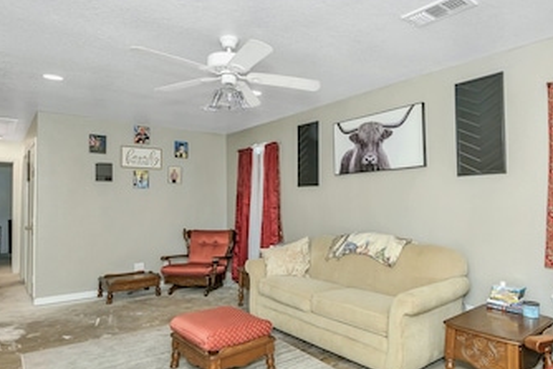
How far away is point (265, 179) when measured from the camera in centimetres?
561

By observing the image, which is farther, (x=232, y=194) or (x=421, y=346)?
(x=232, y=194)

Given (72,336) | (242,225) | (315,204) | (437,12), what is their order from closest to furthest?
(437,12), (72,336), (315,204), (242,225)

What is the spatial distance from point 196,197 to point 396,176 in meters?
3.64

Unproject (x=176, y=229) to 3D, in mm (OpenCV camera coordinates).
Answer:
(-1491, 737, 6276)

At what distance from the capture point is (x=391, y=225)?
3852 mm

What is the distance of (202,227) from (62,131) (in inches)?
92.0

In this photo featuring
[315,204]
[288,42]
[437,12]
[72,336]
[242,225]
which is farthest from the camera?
[242,225]

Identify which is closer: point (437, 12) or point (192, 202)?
point (437, 12)

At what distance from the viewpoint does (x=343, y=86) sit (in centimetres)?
407

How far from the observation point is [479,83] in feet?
10.2

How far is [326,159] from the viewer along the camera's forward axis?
185 inches

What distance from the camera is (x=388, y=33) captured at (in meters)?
2.79

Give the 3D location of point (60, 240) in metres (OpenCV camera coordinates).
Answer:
(-2.72, 0.77, 5.38)

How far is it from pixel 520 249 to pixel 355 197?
6.07 feet

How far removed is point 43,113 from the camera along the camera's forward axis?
540 centimetres

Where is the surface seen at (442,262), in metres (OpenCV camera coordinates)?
(1.42, 0.67, 3.10)

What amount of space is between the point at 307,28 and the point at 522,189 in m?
1.99

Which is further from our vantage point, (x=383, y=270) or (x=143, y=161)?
(x=143, y=161)

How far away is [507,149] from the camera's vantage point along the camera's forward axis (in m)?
2.91

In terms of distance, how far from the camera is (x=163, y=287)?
5.86 metres

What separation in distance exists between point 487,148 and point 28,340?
450cm

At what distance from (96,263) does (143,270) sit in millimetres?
614
